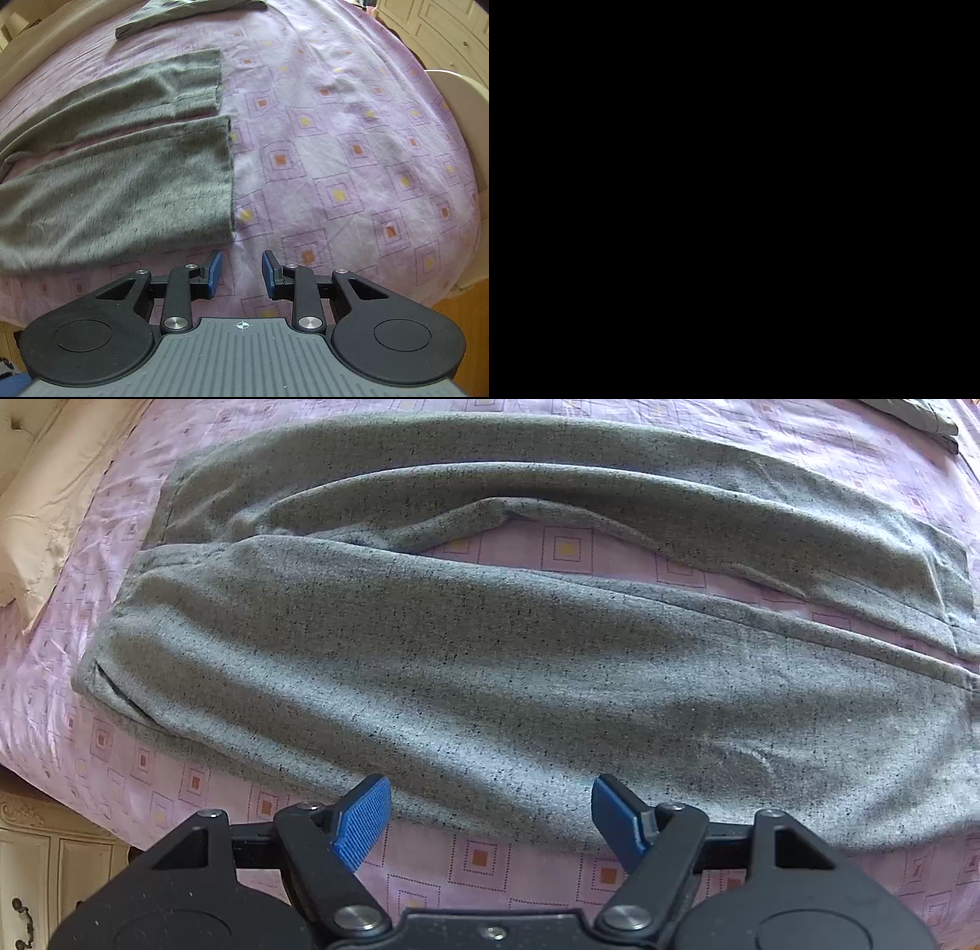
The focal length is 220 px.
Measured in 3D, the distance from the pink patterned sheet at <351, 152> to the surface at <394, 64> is 0.23 metres.
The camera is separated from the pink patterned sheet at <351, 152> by 0.20 metres.
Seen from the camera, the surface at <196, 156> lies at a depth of 0.21 metres.
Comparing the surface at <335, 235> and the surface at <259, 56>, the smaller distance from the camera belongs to the surface at <335, 235>.
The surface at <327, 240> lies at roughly 0.18 metres from the camera.
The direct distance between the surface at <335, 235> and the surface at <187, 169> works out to 0.15 metres.
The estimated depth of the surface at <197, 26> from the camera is 0.33 metres.
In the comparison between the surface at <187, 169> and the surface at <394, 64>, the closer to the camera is the surface at <187, 169>.
